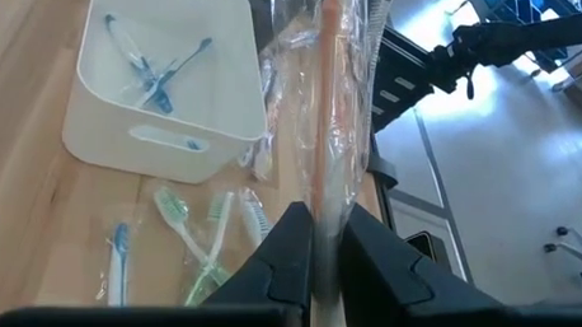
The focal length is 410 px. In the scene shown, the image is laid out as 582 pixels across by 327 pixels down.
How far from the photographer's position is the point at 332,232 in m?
0.095

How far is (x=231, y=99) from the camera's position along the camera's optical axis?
0.384m

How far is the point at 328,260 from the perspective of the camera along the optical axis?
9.3 cm

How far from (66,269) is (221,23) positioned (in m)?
0.274

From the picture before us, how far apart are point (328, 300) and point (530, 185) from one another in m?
3.583

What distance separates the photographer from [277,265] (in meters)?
0.071

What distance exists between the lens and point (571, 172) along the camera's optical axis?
3.730 metres

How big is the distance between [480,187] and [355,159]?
2.856 meters

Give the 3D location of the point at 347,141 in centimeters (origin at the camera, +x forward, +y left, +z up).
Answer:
(9.9, -1.4, 0.5)

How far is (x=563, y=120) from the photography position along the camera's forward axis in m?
4.423

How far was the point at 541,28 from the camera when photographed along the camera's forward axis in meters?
0.626

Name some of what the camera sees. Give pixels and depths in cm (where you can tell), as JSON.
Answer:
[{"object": "wrapped toothbrush", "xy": [324, 196], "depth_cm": 9.9}, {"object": "clear wrapper", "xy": [329, 62]}]

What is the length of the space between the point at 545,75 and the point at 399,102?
16.014 ft

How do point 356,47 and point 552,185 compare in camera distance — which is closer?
point 356,47

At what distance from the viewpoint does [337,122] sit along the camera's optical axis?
9.9 centimetres

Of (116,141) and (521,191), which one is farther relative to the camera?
(521,191)

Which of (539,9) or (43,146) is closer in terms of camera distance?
(43,146)

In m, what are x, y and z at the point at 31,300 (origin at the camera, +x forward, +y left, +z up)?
(0.243, 0.152, -0.080)
